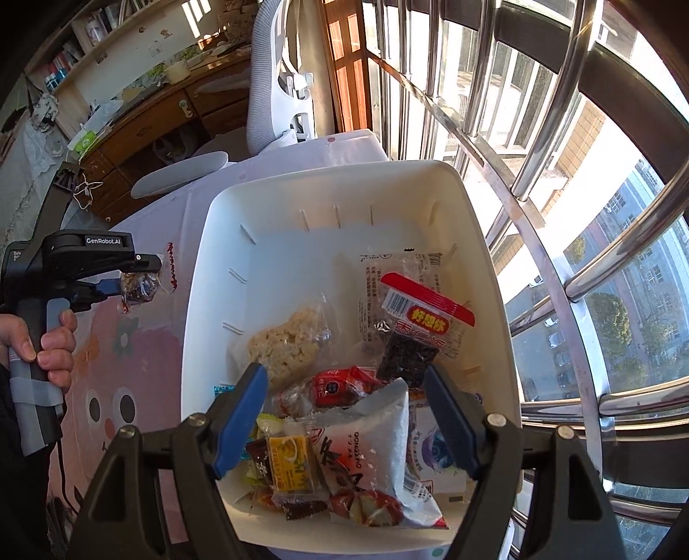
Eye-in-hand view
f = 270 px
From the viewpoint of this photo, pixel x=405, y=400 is 5.9 inches away.
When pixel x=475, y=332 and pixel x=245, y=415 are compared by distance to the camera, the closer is pixel x=245, y=415.
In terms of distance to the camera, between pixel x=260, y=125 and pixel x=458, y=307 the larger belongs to pixel x=260, y=125.
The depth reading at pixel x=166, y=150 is 43.3 inches.
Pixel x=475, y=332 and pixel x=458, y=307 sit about 1.3 inches from each other.
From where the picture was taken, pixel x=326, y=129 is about 31.4 inches away.
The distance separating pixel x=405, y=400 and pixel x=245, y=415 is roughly 3.9 inches.
